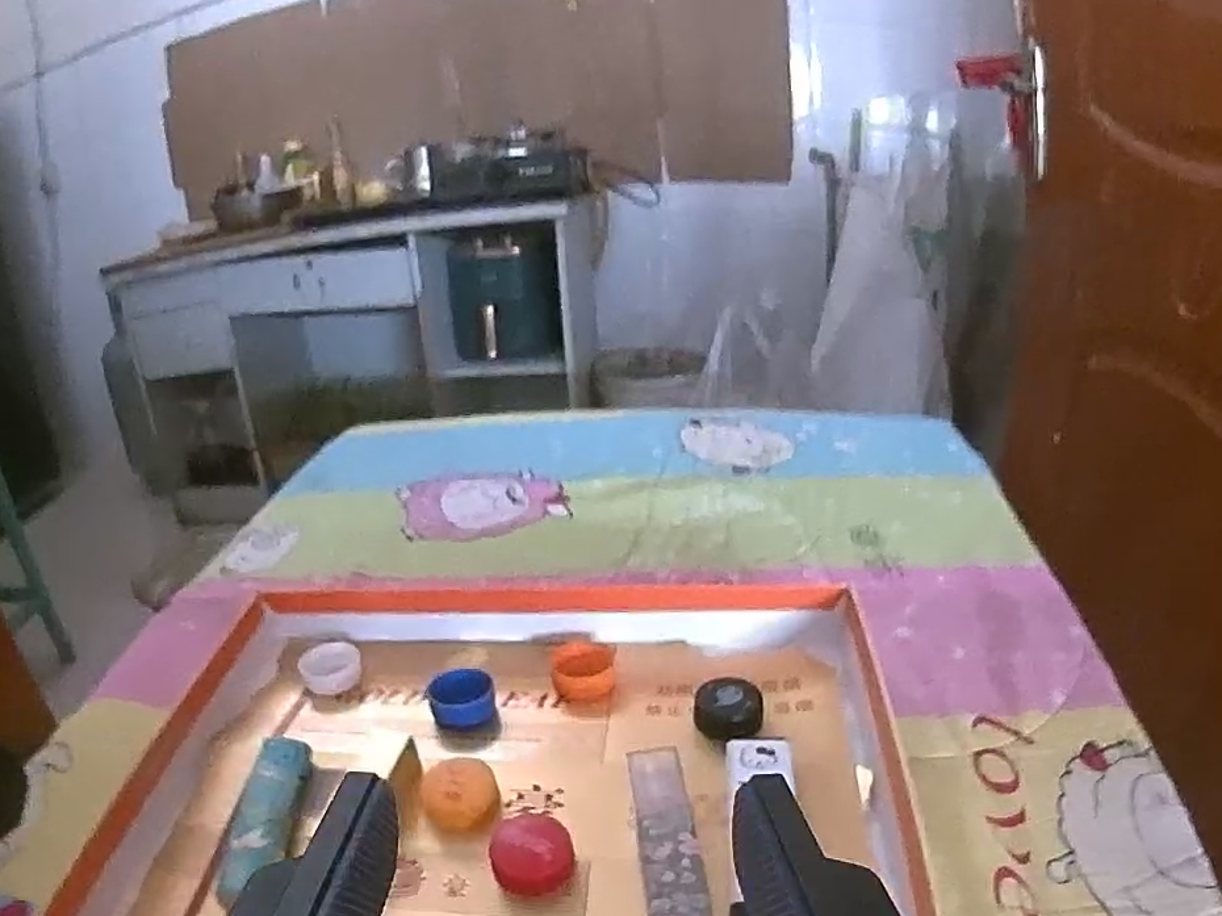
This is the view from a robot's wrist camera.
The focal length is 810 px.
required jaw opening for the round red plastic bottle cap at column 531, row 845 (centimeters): 3
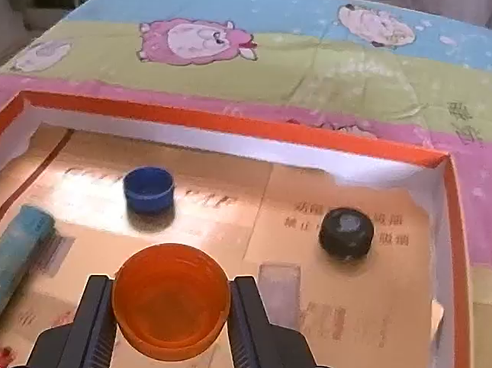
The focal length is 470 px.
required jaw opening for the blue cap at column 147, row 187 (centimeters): 3
